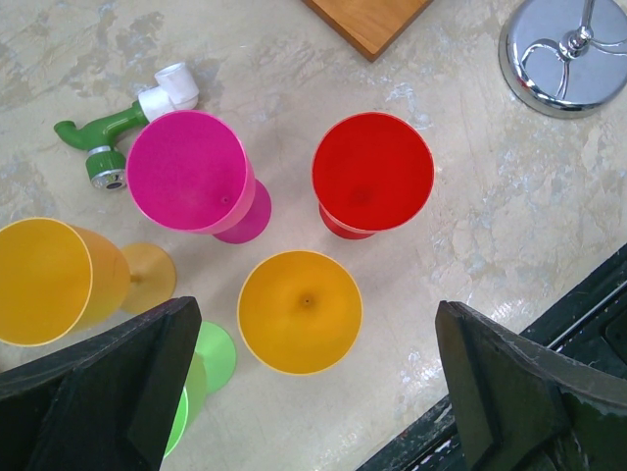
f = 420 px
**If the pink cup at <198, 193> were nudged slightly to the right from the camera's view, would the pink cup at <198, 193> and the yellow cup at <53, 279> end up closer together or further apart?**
further apart

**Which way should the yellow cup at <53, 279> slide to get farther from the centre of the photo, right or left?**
left

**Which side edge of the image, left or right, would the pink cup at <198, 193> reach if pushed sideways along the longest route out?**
right

